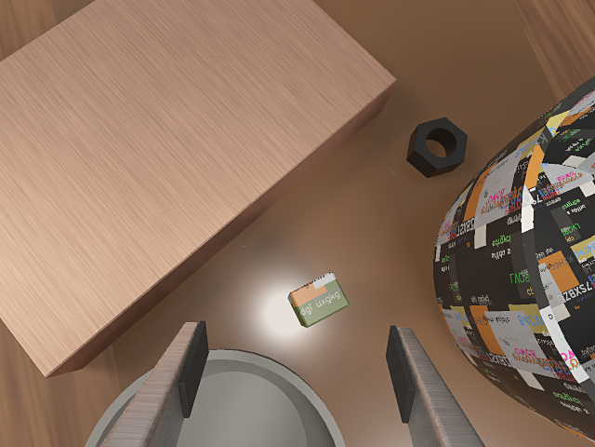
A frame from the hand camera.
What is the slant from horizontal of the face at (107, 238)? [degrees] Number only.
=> 0
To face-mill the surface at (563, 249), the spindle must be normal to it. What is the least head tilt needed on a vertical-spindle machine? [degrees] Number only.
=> 0
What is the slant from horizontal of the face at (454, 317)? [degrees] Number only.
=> 83
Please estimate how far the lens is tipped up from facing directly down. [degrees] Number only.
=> 14
